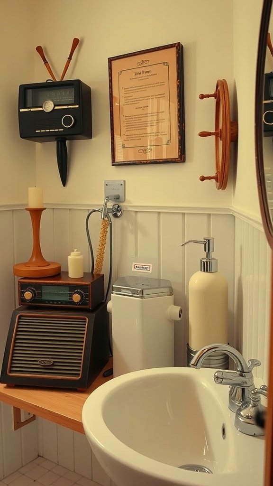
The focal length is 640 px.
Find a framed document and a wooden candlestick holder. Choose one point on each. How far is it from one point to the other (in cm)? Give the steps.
Framed document: at (147, 106), depth ≈ 152.3 cm
Wooden candlestick holder: at (36, 255), depth ≈ 160.0 cm
Offset across the image ≈ 45.0 cm
Depth offset = 160.0 − 152.3 = 7.7 cm
Distance = √(offset across the image² + depth offset²) = √(45.0² + 7.7²) = 45.7 cm
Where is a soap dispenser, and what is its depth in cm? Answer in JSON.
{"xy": [207, 307], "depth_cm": 135.0}
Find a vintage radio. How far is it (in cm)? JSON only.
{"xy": [62, 291], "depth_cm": 149.4}
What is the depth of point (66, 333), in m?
1.455
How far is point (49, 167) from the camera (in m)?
1.719
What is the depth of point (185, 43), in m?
1.472
